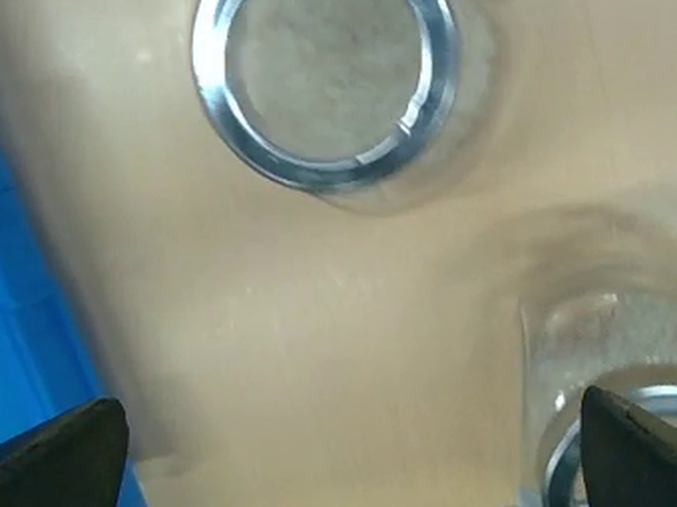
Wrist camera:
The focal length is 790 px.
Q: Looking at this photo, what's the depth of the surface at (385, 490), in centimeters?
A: approx. 34.3 centimeters
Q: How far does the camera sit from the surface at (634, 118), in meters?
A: approx. 0.289 meters
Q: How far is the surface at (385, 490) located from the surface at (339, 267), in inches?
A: approx. 4.1 inches
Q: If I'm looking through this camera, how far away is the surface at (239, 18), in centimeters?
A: approx. 20.6 centimeters
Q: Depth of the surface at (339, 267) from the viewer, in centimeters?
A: approx. 32.2 centimeters
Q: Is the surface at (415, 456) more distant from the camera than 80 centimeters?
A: no
